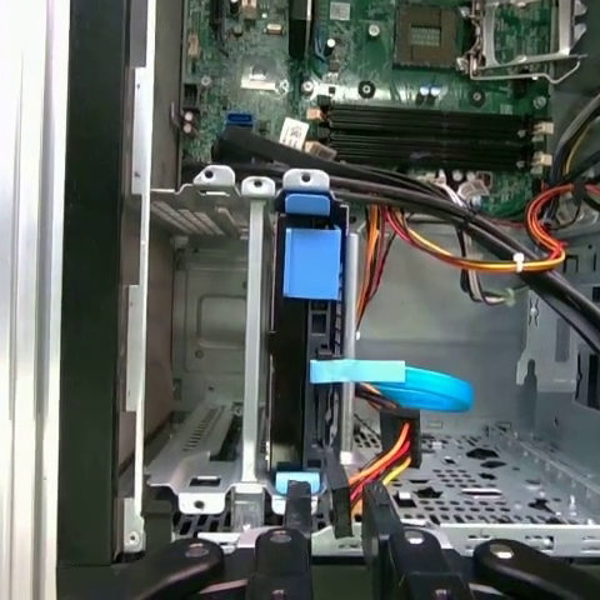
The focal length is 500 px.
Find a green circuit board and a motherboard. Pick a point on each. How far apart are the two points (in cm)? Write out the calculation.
Green circuit board: at (241, 69), depth ≈ 32.1 cm
Motherboard: at (358, 81), depth ≈ 32.5 cm
Offset across the image ≈ 7.6 cm
Depth offset = 32.5 - 32.1 = 0.4 cm
Distance = √(offset across the image² + depth offset²) = √(7.6² + 0.4²) = 7.6 cm
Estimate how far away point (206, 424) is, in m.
0.280
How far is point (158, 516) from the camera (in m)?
0.175
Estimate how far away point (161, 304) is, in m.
0.302
